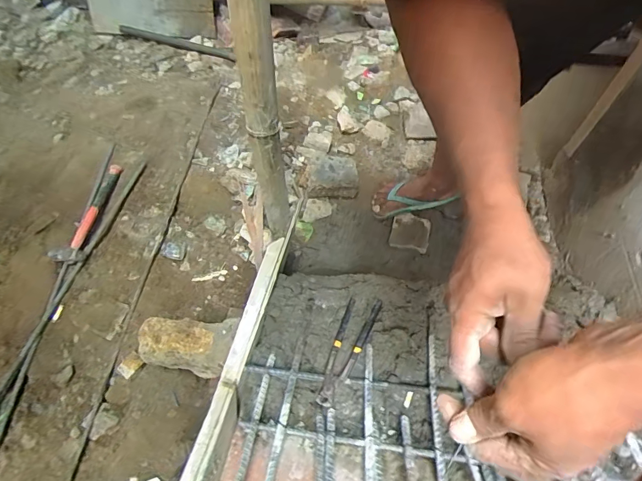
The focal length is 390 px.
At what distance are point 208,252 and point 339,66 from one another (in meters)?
0.891

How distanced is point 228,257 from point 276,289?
1.216 ft

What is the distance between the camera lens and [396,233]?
1134mm

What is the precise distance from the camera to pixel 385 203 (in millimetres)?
1156

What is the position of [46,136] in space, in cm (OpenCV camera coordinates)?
(-98.3, -37.3, 140.9)

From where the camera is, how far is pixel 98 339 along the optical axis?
39.10 inches

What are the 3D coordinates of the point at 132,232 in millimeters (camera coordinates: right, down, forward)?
(-561, -24, 1170)

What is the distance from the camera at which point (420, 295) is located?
822 mm

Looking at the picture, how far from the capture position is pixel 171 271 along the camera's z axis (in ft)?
3.632

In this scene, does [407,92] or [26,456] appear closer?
[26,456]

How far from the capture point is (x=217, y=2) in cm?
157.0

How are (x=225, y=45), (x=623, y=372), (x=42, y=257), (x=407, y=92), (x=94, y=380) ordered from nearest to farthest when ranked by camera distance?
(x=623, y=372) < (x=94, y=380) < (x=42, y=257) < (x=407, y=92) < (x=225, y=45)

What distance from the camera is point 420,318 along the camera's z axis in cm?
80.9

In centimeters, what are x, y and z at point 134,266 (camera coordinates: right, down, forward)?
(-51.9, 7.1, 109.8)

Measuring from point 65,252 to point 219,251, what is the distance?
0.434m

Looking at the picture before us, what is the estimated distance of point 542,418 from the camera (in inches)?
8.82

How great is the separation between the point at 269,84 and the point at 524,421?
713 mm

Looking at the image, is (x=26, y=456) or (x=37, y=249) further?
(x=37, y=249)

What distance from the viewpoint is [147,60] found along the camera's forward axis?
59.14 inches

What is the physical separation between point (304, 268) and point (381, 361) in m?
0.439

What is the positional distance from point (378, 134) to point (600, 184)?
2.151ft

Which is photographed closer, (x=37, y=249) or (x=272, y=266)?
(x=272, y=266)

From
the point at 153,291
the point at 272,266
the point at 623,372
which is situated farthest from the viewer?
the point at 153,291
